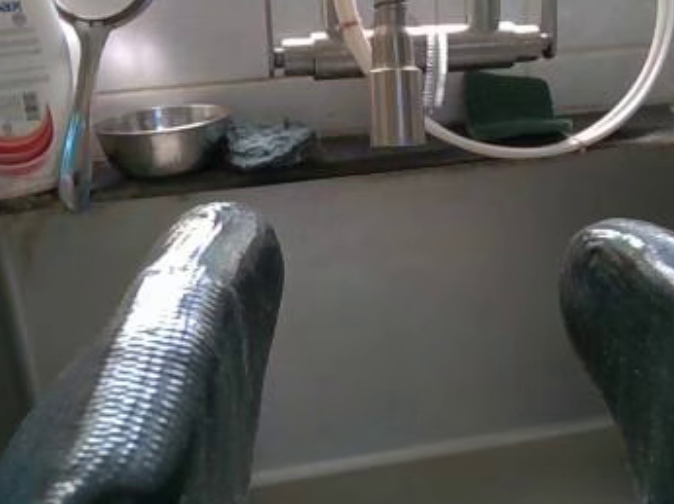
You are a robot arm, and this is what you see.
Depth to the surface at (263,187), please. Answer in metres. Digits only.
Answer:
0.483
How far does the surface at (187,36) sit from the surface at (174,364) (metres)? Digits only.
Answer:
0.475
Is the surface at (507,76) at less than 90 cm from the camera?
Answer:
yes
